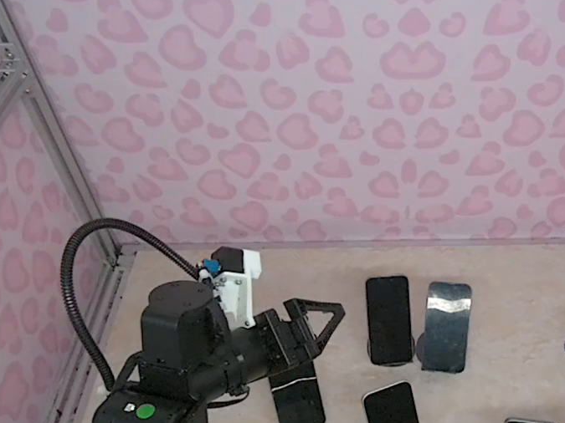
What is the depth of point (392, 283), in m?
0.996
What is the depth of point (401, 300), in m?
0.999
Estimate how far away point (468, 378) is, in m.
1.037
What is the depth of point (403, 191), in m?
1.172
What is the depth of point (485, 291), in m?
1.173
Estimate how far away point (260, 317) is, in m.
0.643
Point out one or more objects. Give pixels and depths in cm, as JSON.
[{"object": "black phone on round stand", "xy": [392, 413], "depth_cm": 83.7}, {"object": "black phone", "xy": [388, 301], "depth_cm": 99.5}]
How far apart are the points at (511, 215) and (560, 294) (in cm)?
18.3
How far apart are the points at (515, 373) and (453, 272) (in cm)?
24.5
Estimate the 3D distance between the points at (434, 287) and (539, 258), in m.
0.305
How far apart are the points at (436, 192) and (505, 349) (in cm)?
32.2
